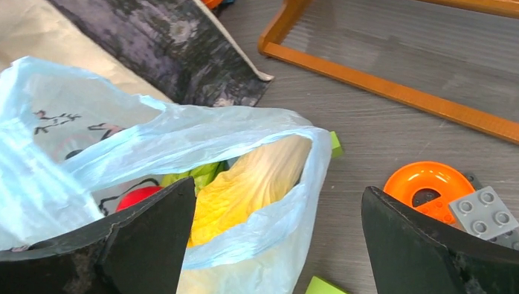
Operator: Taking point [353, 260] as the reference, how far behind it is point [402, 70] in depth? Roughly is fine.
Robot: 0.07 meters
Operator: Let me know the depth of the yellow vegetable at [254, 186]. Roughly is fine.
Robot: 0.37 meters
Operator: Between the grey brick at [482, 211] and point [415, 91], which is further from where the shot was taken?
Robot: point [415, 91]
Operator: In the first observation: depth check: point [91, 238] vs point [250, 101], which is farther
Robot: point [250, 101]
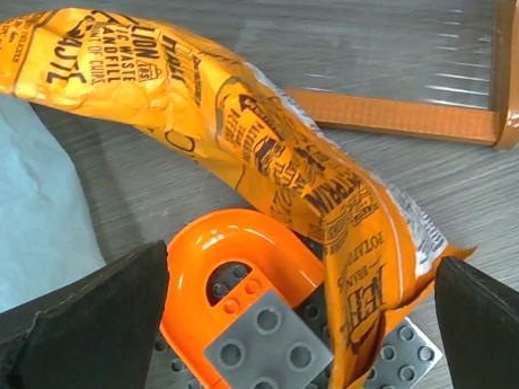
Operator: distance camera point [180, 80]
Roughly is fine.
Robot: 0.21 meters
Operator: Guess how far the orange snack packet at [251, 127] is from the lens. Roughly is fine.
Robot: 0.18 meters
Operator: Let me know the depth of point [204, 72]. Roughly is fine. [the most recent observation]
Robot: 0.19 meters
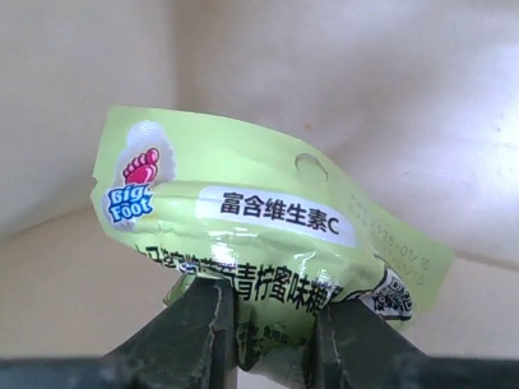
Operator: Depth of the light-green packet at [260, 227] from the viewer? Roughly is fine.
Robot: 0.10 meters
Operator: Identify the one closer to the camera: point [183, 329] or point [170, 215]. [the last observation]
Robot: point [183, 329]
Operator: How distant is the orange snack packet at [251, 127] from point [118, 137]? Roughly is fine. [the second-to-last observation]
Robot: 0.20 meters
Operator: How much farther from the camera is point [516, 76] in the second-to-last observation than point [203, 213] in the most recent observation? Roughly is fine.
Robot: 0.18 meters
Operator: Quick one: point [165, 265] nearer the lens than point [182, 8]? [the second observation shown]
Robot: yes
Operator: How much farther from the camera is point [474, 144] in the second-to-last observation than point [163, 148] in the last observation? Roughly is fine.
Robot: 0.20 meters
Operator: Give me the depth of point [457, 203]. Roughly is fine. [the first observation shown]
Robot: 0.22 meters
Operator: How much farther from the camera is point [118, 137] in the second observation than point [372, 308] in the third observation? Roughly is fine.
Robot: 0.24 meters
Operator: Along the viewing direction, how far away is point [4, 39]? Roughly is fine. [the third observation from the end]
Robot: 0.32 meters
